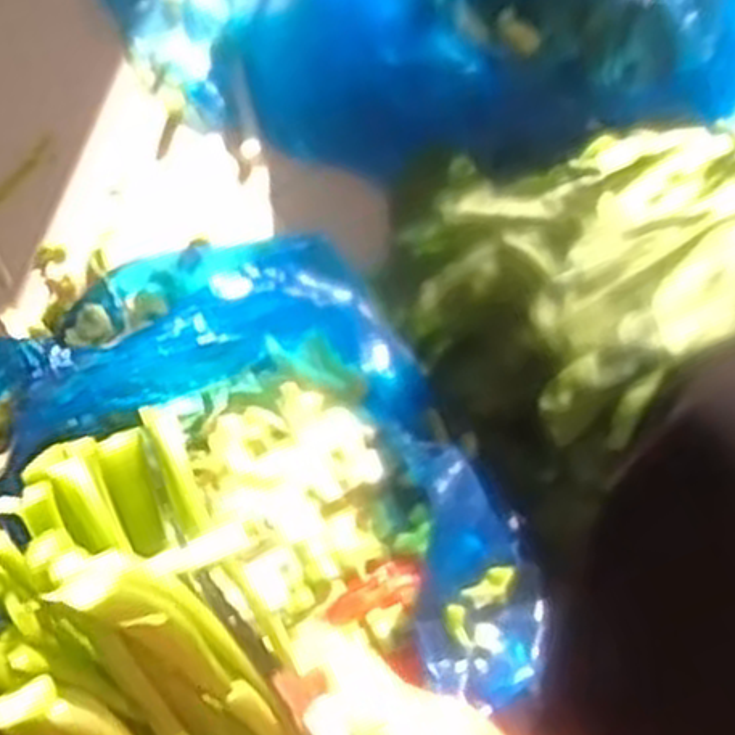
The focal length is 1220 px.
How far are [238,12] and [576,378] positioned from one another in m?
0.432

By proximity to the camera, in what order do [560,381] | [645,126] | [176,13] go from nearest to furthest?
1. [560,381]
2. [645,126]
3. [176,13]

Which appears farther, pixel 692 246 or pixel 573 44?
pixel 573 44

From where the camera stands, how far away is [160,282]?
0.944m

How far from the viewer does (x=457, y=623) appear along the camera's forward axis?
2.535 feet

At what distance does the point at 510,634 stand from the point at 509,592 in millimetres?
27

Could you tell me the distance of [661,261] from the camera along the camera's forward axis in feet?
2.719

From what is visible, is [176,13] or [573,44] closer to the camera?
[573,44]

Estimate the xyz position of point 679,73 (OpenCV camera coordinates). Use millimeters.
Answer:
(229, -216, 889)

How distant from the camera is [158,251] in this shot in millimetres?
968

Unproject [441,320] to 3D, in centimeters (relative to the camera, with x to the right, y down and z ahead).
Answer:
(5.2, -3.2, 84.7)

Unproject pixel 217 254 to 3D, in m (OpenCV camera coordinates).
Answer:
(-0.115, -0.087, 0.952)

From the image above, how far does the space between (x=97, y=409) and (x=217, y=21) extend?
350mm

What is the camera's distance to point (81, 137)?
0.995m

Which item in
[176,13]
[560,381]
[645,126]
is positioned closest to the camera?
[560,381]

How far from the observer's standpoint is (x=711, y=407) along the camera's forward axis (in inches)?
17.95

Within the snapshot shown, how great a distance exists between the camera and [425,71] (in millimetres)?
935

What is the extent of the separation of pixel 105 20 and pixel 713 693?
77.1 cm

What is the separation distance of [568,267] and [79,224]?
39.9 centimetres

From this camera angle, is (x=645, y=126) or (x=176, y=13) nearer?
(x=645, y=126)

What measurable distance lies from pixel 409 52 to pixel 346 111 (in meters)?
0.066

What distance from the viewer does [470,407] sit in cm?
85.4

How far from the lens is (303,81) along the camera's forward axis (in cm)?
96.6
